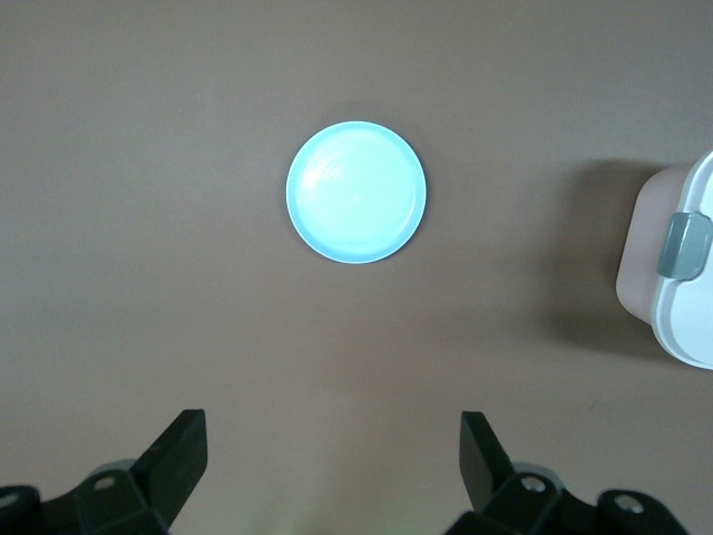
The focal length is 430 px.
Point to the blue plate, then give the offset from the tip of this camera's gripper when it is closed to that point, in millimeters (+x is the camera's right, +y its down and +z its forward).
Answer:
(357,193), offset (6, -168, 417)

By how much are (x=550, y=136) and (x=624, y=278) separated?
0.20 meters

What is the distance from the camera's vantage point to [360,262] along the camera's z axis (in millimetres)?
586

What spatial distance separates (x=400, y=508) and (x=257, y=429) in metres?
0.25

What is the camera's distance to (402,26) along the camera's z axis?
54.8cm

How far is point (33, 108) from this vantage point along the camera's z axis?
1.963 feet

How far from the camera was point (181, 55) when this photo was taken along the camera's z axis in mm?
573

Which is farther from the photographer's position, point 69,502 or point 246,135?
point 246,135

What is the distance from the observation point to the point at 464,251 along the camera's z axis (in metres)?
0.59

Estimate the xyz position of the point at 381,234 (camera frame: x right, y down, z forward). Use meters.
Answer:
(0.029, -0.051, 0.587)

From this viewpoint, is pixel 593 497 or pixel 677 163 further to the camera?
pixel 593 497

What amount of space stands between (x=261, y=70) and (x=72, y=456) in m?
0.66

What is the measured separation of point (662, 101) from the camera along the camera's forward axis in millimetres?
541

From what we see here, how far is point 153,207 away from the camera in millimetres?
609

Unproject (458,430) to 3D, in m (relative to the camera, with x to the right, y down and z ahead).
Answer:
(0.144, 0.231, 0.629)

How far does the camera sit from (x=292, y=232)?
23.66 inches

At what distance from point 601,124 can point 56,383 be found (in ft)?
2.85
